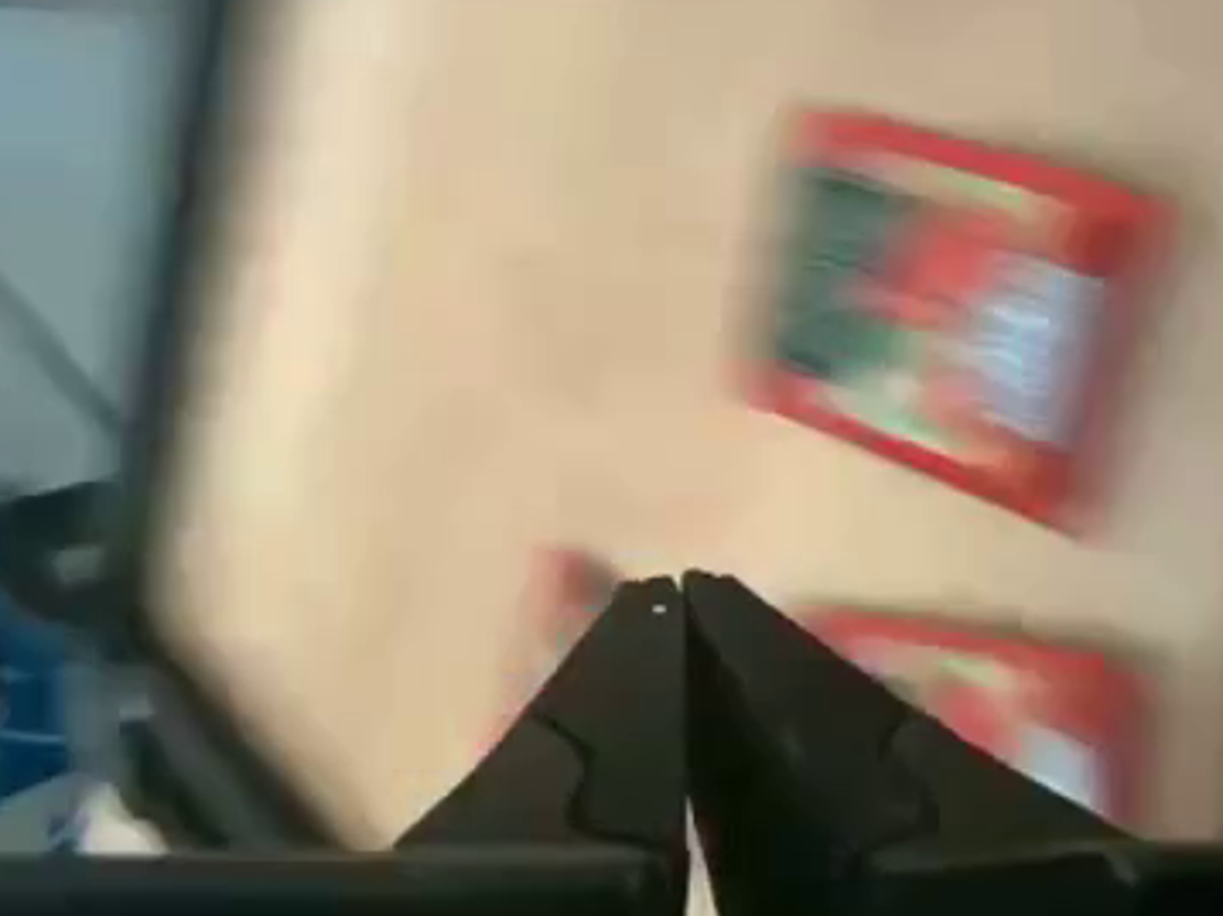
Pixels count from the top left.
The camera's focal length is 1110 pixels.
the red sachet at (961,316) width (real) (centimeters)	6.8
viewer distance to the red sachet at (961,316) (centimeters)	20.8
